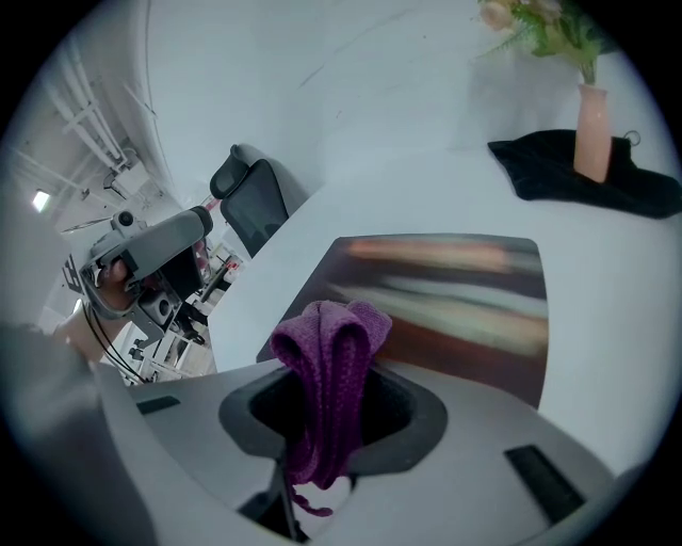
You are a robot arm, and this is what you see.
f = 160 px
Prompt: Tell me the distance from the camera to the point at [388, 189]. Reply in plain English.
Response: Around 0.280 m.

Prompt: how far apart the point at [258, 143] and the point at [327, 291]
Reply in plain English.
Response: Around 0.739 m, point to point.

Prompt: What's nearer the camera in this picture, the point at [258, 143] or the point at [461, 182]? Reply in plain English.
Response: The point at [461, 182], by the look of it.

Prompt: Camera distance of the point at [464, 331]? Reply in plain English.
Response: It's 0.092 m away.

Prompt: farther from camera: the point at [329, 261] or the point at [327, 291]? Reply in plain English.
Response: The point at [329, 261].

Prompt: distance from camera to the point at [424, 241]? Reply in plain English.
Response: Roughly 0.157 m.

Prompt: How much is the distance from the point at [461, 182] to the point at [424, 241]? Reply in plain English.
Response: Looks like 0.141 m.

